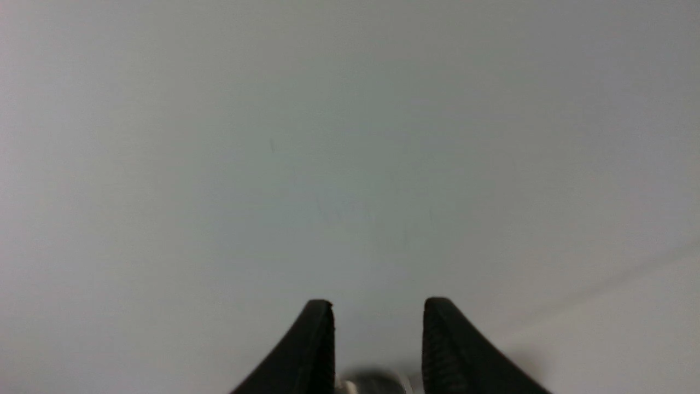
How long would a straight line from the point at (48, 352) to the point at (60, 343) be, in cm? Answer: roughly 2.7 centimeters
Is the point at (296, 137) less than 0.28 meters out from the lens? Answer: No
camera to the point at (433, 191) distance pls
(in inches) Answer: Looks like 22.1 inches.
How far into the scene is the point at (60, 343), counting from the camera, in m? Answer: Somewhere near 0.628 meters.
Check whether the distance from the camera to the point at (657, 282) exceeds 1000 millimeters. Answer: No
